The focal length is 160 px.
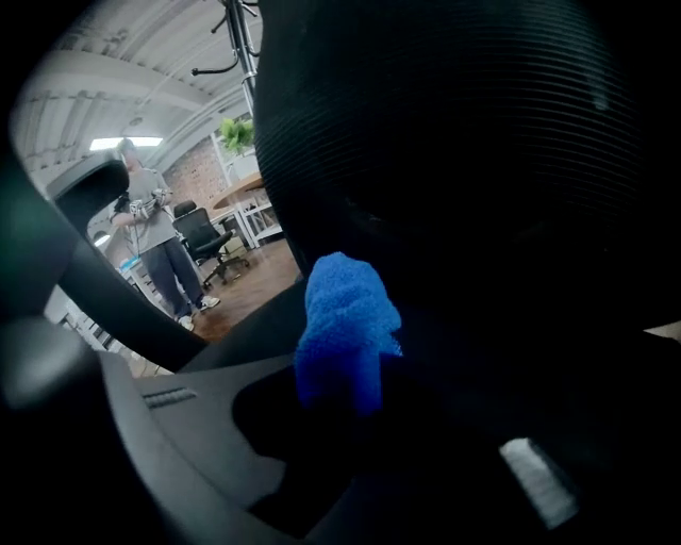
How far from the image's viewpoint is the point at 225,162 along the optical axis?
1844 millimetres

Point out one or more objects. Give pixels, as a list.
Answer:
- person (161, 246)
- cloth (346, 320)

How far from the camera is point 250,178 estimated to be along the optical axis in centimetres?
44.5

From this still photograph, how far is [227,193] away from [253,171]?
6.27 inches

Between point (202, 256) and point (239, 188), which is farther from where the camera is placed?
point (202, 256)

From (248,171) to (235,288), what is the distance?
1322 millimetres

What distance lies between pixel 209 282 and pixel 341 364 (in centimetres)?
252.5

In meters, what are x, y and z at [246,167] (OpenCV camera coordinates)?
(-0.386, -0.415, 0.524)

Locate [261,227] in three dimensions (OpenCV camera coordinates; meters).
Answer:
(-1.500, -0.810, 2.728)

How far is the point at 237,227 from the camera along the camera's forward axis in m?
2.328

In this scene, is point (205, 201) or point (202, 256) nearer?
point (202, 256)

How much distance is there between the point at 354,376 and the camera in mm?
67

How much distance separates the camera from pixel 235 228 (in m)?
2.322

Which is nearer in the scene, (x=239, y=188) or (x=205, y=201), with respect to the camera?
(x=239, y=188)

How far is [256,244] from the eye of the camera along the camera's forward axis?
244.7 cm

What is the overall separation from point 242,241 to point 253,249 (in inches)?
12.18

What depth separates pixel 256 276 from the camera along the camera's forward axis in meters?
1.575

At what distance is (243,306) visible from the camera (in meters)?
1.201
